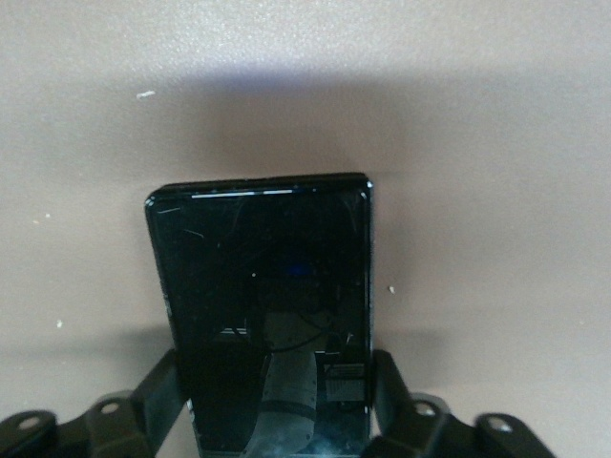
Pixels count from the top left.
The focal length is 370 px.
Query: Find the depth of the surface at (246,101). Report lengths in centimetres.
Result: 11.1 centimetres
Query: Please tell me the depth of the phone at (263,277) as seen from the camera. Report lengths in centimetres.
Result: 12.2 centimetres
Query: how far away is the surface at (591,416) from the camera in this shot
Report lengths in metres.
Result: 0.160 metres
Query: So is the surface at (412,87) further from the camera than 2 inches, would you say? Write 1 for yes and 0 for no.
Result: 1
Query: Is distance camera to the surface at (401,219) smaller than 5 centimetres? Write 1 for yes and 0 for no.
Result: 0
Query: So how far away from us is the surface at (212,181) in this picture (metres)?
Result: 0.118 metres
